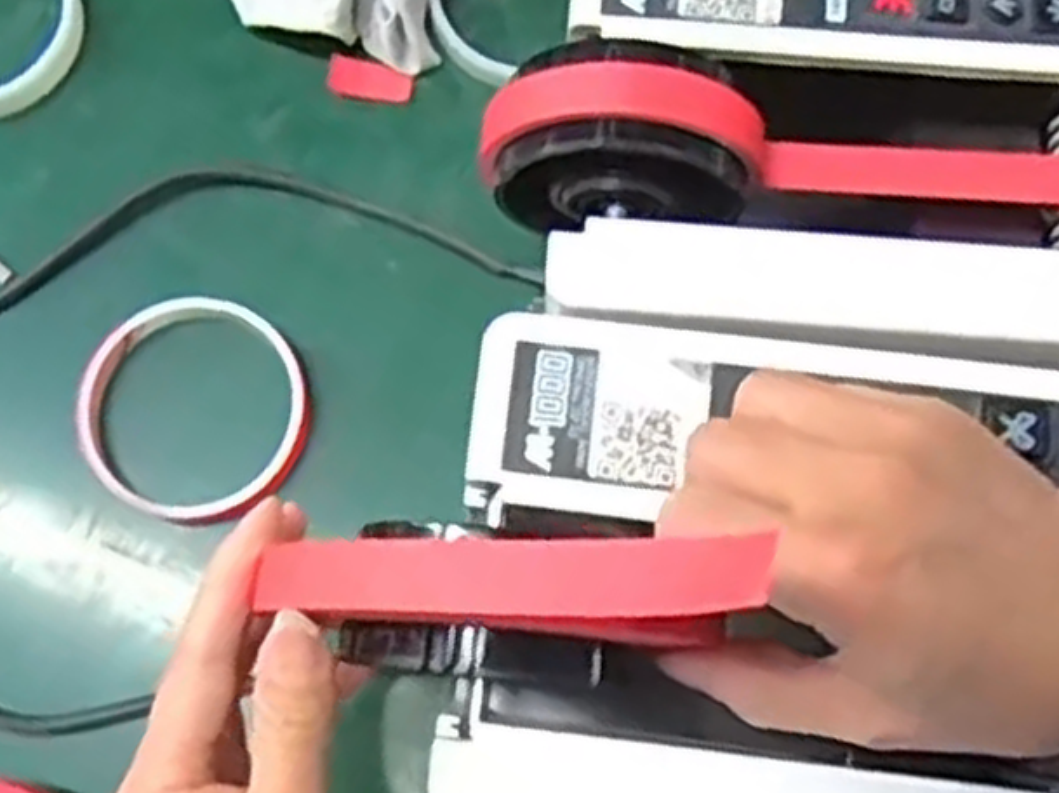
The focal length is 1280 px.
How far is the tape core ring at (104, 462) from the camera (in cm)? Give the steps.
Opposite edges: (74, 412), (313, 412)
True span ≈ 9.0 cm
Apparent span = 313 - 74 = 239 px
Depth = focal length * true span / apparent span = 1280 * 9.0 / 239 = 48.2 cm
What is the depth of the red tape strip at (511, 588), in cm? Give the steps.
Opposite edges: (249, 595), (769, 588)
True span ≈ 10.9 cm
Apparent span = sqrt((769 - 249)^2 + (595 - 588)^2) = 520 px
Depth = focal length * true span / apparent span = 1280 * 10.9 / 520 = 26.8 cm
